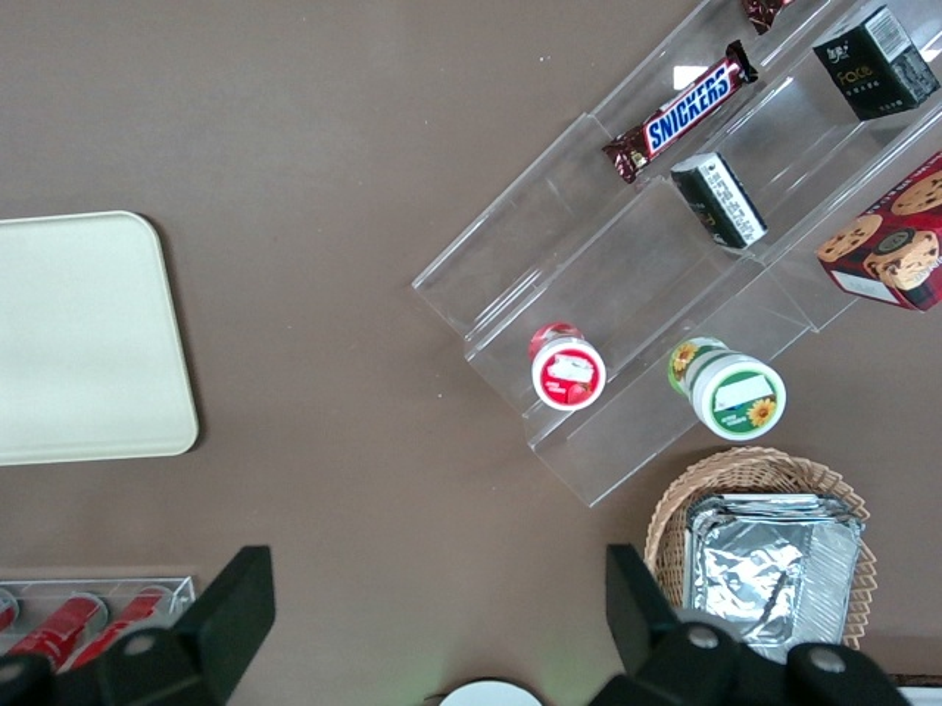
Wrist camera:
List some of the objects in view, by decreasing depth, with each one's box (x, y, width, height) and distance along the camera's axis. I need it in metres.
- wicker basket: [645, 447, 231, 202], 0.607 m
- clear plastic bin: [414, 0, 528, 504], 0.565 m
- chocolate bar: [603, 41, 155, 143], 0.487 m
- black box: [671, 153, 96, 96], 0.417 m
- white round object: [531, 337, 75, 75], 0.386 m
- white and green jar: [668, 337, 118, 104], 0.355 m

